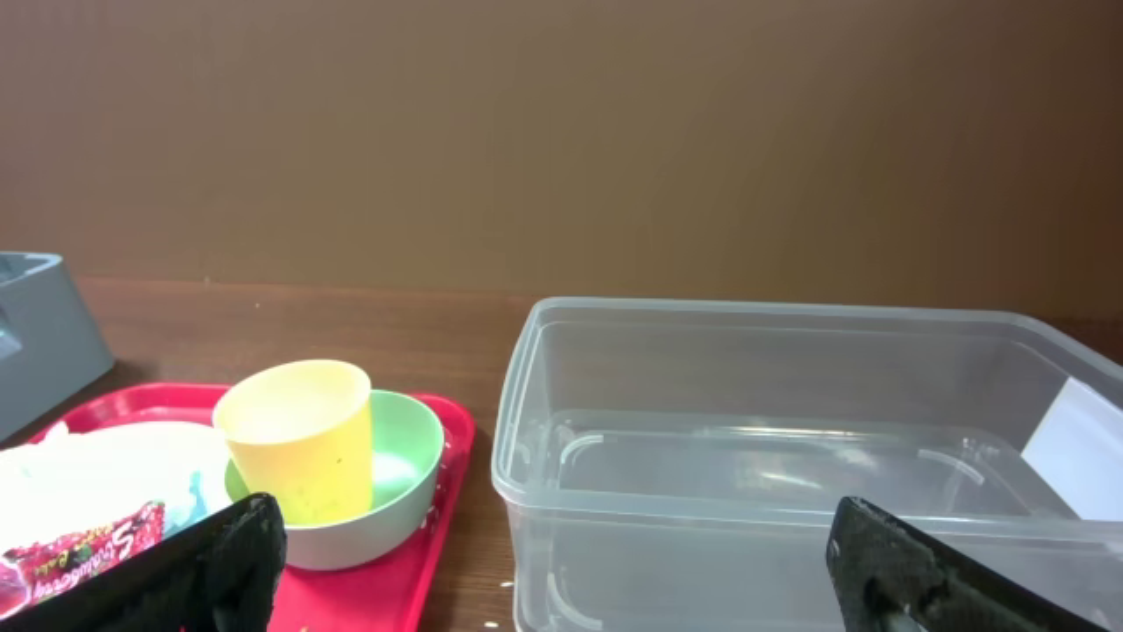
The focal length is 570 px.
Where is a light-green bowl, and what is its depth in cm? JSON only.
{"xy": [337, 545], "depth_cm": 28.2}
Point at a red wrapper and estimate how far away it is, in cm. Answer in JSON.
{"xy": [44, 569], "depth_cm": 27.2}
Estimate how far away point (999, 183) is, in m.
0.537
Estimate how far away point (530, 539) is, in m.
0.231
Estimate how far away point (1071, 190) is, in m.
0.532
